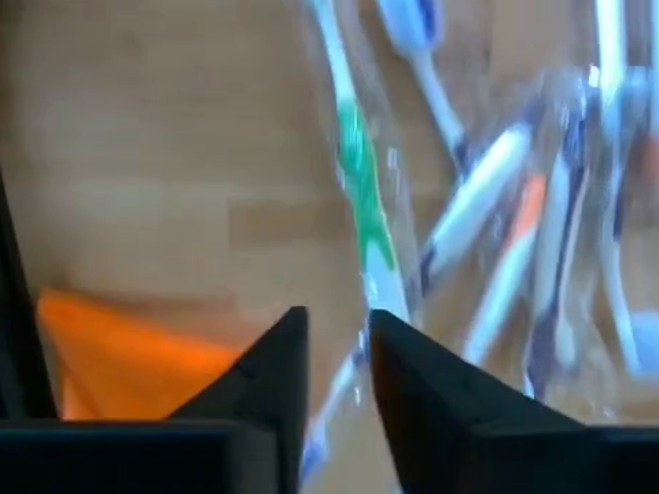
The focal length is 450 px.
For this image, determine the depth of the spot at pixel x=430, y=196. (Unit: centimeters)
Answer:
16.8 cm.
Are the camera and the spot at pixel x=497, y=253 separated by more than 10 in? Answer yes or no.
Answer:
No.
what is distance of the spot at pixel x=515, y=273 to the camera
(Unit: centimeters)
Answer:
17.8 cm.
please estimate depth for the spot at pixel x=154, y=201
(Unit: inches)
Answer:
6.5 in.
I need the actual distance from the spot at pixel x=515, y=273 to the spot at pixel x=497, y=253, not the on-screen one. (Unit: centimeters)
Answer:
1.3 cm.
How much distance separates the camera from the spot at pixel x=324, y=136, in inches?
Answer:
6.4 in.
